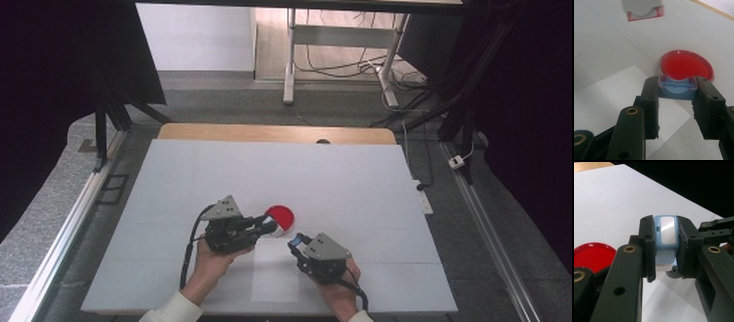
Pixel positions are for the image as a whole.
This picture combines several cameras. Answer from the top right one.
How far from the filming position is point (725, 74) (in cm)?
22.2

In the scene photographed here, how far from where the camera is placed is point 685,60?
0.698 ft

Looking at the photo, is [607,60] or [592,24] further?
[592,24]

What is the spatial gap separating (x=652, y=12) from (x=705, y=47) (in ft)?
0.672

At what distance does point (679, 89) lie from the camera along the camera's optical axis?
80 mm

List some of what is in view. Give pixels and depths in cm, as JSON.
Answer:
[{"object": "red dish", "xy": [686, 65], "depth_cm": 20.5}]

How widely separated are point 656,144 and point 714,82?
0.123m

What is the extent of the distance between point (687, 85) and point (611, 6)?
0.319 m

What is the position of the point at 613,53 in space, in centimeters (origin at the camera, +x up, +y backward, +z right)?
(4.0, -22.2, -6.1)

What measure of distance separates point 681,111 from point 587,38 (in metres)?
0.188

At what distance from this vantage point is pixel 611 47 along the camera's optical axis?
23.2cm

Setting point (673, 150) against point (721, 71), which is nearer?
point (673, 150)

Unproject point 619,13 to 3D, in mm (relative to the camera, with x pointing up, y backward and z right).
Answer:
(141, -312, -74)

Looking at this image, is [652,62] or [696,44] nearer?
[652,62]

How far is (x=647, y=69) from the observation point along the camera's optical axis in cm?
20.9

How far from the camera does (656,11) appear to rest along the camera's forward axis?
0.292 ft

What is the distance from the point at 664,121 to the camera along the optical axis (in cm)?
15.6

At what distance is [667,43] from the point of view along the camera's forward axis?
10.24 inches
